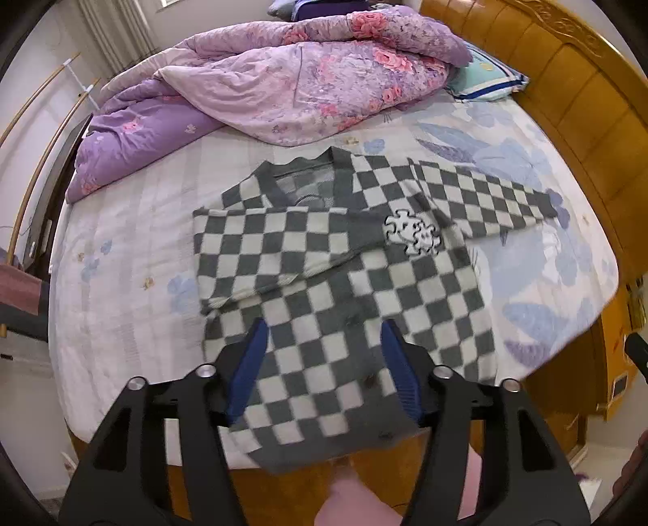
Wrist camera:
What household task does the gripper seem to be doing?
folding clothes
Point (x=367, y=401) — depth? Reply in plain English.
It's roughly 38.4 cm from the lens.
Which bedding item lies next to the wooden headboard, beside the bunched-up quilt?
a pillow
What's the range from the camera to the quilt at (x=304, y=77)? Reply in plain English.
57.6 cm from the camera.
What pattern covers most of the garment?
checkerboard
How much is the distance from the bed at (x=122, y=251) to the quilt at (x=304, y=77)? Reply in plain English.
The distance is about 72.6 cm.
